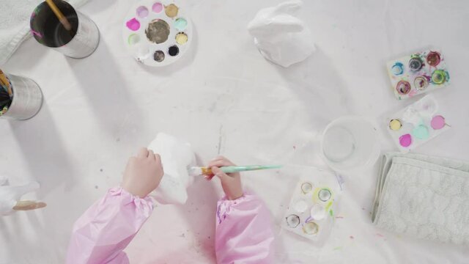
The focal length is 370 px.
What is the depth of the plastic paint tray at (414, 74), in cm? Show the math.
Edge pixels: (390, 82), (445, 63)
Physical size ~ 11.6 cm
Apparent size = sqrt((445 - 390)**2 + (82 - 63)**2) = 58 px
Depth = focal length * physical size / apparent size = 370 * 11.6 / 58 = 74.0 cm
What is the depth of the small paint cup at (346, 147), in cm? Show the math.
Edge pixels: (320, 144), (380, 144)
Physical size ~ 11.7 cm
Apparent size = 380 - 320 = 60 px
Depth = focal length * physical size / apparent size = 370 * 11.7 / 60 = 72.2 cm
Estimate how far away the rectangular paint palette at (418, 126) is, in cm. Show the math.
Edge pixels: (390, 136), (439, 107)
Physical size ~ 11.2 cm
Apparent size = sqrt((439 - 390)**2 + (136 - 107)**2) = 57 px
Depth = focal length * physical size / apparent size = 370 * 11.2 / 57 = 72.7 cm
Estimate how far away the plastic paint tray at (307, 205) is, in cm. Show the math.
Edge pixels: (327, 171), (302, 237)
Physical size ~ 13.8 cm
Apparent size = sqrt((327 - 302)**2 + (237 - 171)**2) = 71 px
Depth = focal length * physical size / apparent size = 370 * 13.8 / 71 = 71.9 cm
